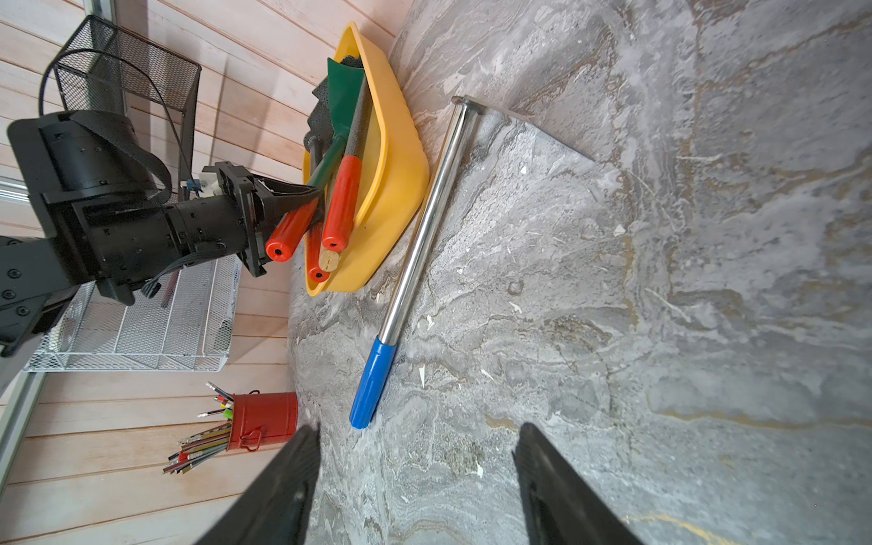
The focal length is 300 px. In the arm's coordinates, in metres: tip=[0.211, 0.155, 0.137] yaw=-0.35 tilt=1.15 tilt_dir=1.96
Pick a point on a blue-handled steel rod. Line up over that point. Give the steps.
Blue-handled steel rod: at (413, 264)
Spot straight below the gripper: (624, 410)
Gap right in the image ≈ -0.174 m
Gap up in the image ≈ 0.115 m
Image right, in the arm's axes = (cos(yaw), sin(yaw)) = (cos(-0.35), sin(-0.35)) = (0.939, -0.343)
Image up, in the arm's axes = (-sin(yaw), cos(yaw)) = (0.343, 0.939)
Move = gap right × image right + gap up × image up = -0.174 × (0.939, -0.343) + 0.115 × (0.343, 0.939) = (-0.124, 0.168) m
New position = tip + move = (0.211, 0.155) + (-0.124, 0.168) = (0.087, 0.323) m
Distance to move = √((-0.124)² + 0.168²) = 0.209 m
Lined up before moving (within 0.02 m)? 0.209 ≥ 0.02, so no
